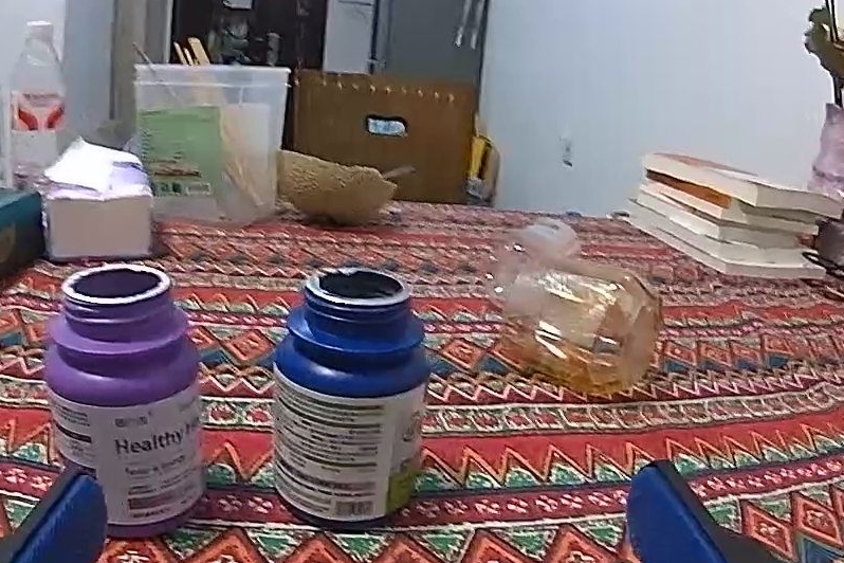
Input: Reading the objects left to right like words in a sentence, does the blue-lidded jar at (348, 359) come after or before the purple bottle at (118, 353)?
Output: after
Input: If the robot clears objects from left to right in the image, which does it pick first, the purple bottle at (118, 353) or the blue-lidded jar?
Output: the purple bottle
